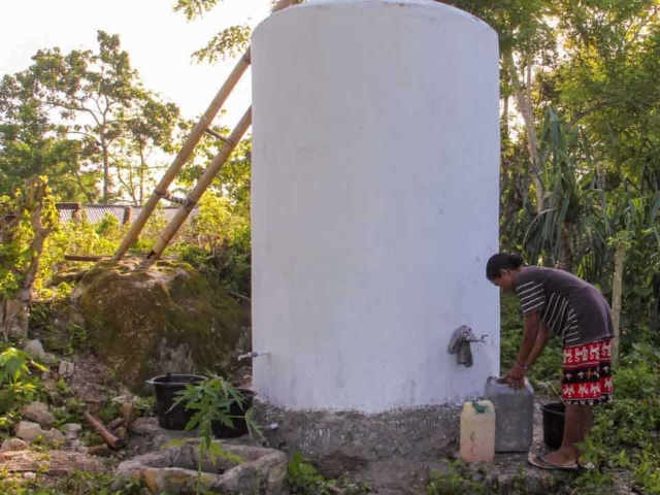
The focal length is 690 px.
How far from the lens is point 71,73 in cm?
2550

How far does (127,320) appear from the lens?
20.7 ft

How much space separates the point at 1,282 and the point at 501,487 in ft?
14.4

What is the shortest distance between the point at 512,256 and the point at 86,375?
12.6ft

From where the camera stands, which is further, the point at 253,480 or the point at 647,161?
the point at 647,161

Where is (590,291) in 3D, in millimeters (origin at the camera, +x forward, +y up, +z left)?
(4141, -264, -1566)

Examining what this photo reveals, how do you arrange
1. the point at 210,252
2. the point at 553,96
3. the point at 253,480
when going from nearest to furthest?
the point at 253,480 < the point at 210,252 < the point at 553,96

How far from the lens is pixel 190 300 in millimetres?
6859

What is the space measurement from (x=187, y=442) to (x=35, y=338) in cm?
300

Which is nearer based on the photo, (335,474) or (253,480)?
(253,480)

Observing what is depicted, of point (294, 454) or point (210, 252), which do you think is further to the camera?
point (210, 252)

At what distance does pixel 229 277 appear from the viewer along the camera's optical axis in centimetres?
800

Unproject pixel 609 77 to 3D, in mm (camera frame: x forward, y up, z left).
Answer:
(10820, 2665, -4399)

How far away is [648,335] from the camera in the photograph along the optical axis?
23.5 feet

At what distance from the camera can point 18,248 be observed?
19.7ft

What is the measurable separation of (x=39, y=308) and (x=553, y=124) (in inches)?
209

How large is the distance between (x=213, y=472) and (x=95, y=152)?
82.7ft

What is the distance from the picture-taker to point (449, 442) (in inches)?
185

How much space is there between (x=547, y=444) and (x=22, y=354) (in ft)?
11.2

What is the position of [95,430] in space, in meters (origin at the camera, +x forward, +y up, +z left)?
(5.09, -1.35, 1.73)

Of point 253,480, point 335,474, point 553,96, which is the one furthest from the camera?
point 553,96

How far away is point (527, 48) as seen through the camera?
952cm

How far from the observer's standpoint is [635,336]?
7.21m
